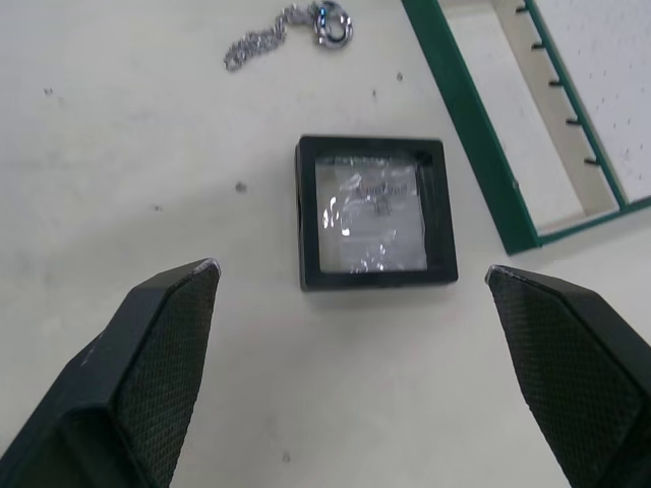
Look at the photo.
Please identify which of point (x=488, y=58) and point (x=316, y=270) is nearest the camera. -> Point (x=316, y=270)
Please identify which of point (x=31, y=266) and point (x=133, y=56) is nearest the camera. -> Point (x=31, y=266)
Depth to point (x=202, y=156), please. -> Approximately 179 mm
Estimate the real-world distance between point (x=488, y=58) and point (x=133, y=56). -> Approximately 178 mm
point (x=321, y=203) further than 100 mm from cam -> Yes
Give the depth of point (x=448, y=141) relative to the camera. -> Approximately 204 mm
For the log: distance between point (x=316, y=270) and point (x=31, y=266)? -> Approximately 114 mm
